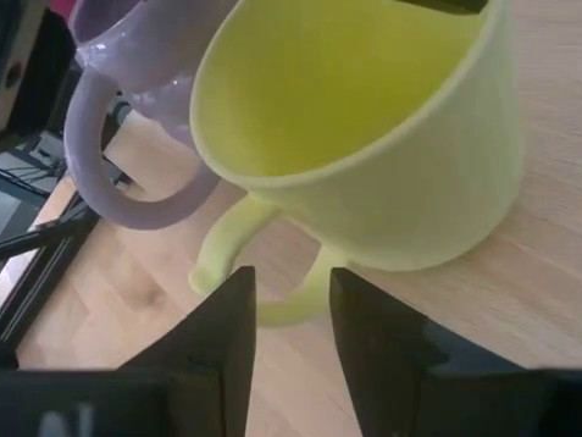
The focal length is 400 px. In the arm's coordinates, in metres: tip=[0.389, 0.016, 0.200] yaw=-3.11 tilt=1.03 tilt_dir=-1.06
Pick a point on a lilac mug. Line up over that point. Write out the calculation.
Lilac mug: at (140, 38)
Spot straight below the gripper: (478, 376)
Offset right in the picture ≈ -0.033 m
Offset up in the picture ≈ 0.084 m
Picture right, in the arm's axes = (cos(yaw), sin(yaw)) = (cos(-3.11), sin(-3.11)) = (-1.000, -0.032)
Picture up, in the arm's axes = (-sin(yaw), cos(yaw)) = (0.032, -1.000)
Move = offset right × picture right + offset up × picture up = -0.033 × (-1.000, -0.032) + 0.084 × (0.032, -1.000) = (0.036, -0.083) m
Target = tip + move = (0.389, 0.016) + (0.036, -0.083) = (0.425, -0.067) m
Distance to move = √(0.036² + (-0.083)²) = 0.090 m
Lined up already (within 0.02 m)? 0.090 ≥ 0.02, so no
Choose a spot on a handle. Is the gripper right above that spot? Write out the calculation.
Handle: at (147, 215)
Spot straight below the gripper: (478, 376)
Offset right in the picture ≈ -0.090 m
Offset up in the picture ≈ 0.058 m
Picture right, in the arm's axes = (cos(yaw), sin(yaw)) = (cos(-3.11), sin(-3.11)) = (-1.000, -0.032)
Picture up, in the arm's axes = (-sin(yaw), cos(yaw)) = (0.032, -1.000)
Move = offset right × picture right + offset up × picture up = -0.090 × (-1.000, -0.032) + 0.058 × (0.032, -1.000) = (0.092, -0.055) m
Target = tip + move = (0.389, 0.016) + (0.092, -0.055) = (0.481, -0.039) m
Distance to move = √(0.092² + (-0.055)²) = 0.107 m
Lined up (within 0.02 m)? 0.107 ≥ 0.02, so no
